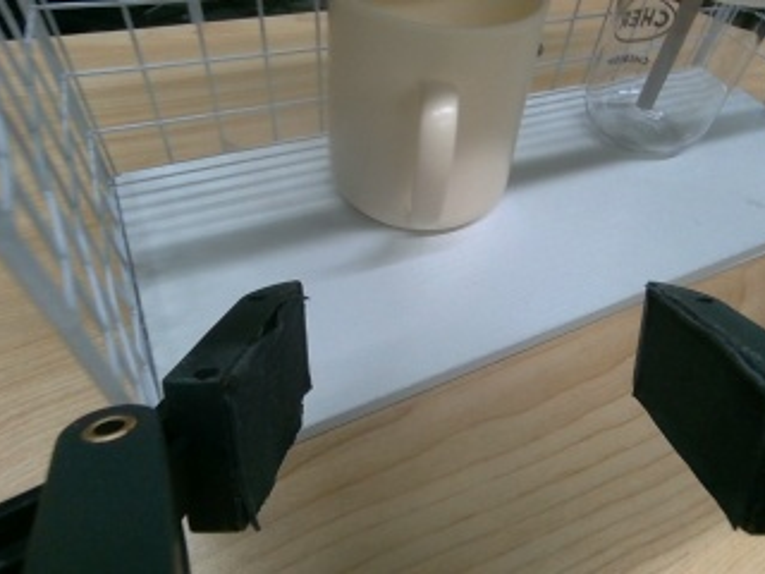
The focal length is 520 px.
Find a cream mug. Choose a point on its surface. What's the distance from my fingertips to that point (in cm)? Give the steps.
Where the fingertips would meet: at (465, 321), depth ~ 11.4 cm
Cream mug: at (433, 58), depth ~ 17.1 cm
Ahead = object depth - fingertip depth = 17.1 - 11.4 = 5.7 cm
Right of the fingertips ~ -0.5 cm
Down from the fingertips ~ -8.3 cm
Distance = sqrt(ahead**2 + right**2 + down**2) = sqrt(5.7**2 + (-0.5)**2 + (-8.3)**2) = 10.1 cm
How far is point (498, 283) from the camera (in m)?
0.220
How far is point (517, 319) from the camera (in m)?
0.208
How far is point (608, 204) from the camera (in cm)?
26.0
